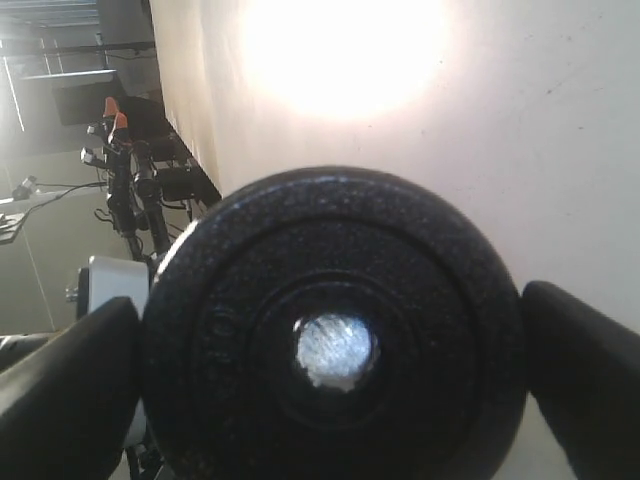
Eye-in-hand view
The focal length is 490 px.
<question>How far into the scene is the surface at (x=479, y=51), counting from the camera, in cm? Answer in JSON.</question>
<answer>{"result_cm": 24.5}</answer>
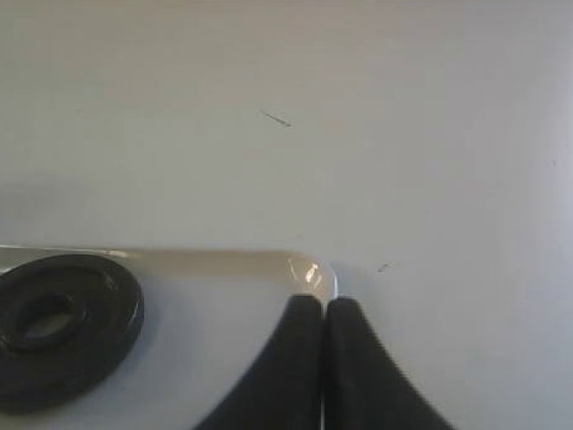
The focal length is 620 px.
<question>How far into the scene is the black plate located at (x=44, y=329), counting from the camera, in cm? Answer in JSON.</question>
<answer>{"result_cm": 34.6}</answer>
